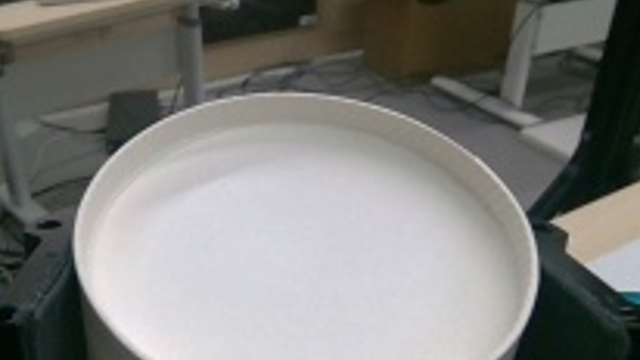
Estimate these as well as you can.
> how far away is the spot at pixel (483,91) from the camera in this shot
8.6 feet
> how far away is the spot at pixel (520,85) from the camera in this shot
7.8 feet
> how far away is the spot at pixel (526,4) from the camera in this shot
7.4 feet
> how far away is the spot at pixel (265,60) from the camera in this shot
9.5 feet
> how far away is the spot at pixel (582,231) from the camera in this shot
2.1 feet
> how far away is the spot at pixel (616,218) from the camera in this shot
2.2 feet
